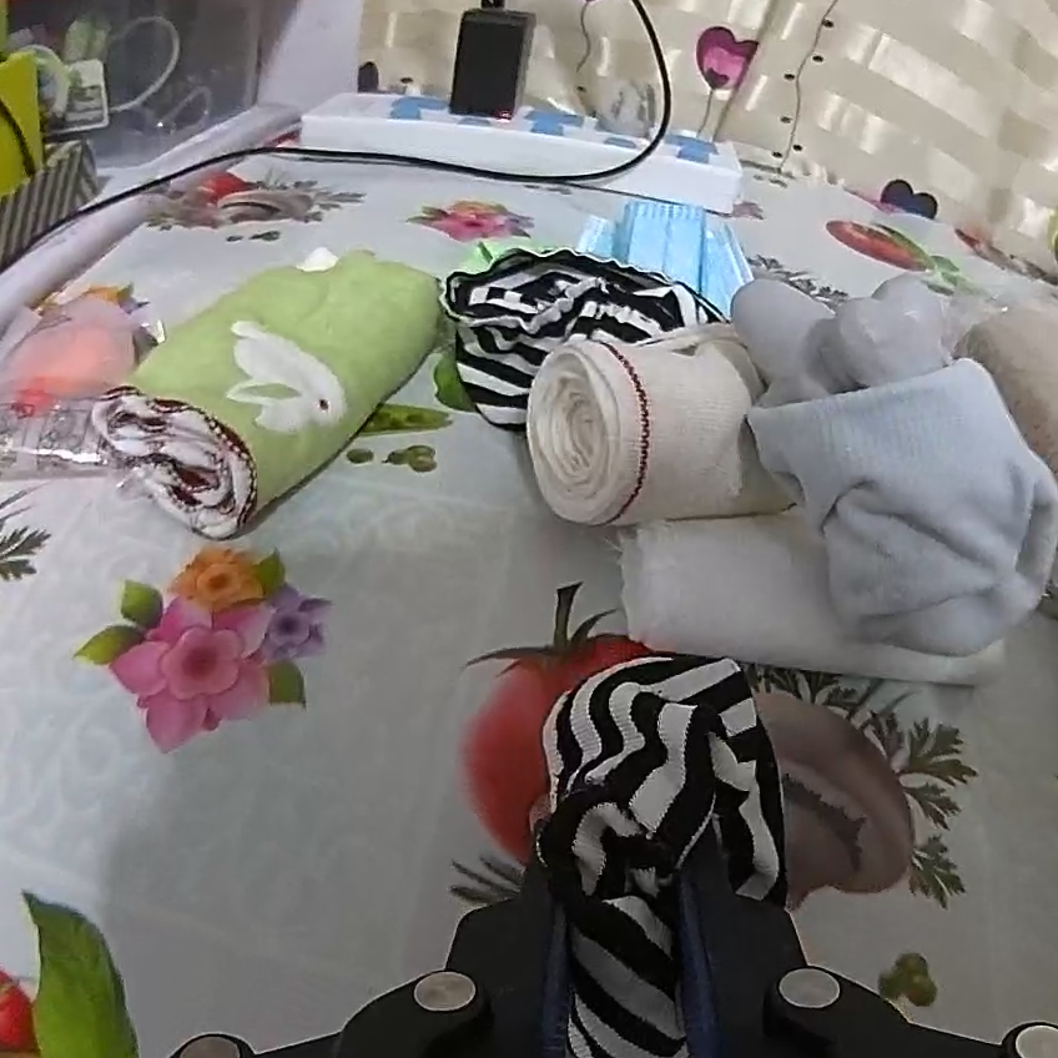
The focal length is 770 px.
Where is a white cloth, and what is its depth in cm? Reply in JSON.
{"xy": [633, 428], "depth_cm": 16.0}
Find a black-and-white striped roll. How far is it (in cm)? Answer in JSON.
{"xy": [661, 755], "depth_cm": 11.6}
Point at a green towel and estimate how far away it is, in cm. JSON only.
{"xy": [266, 383], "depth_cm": 17.0}
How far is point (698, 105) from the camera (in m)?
0.448
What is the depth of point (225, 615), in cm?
16.2
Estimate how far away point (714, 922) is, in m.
0.093
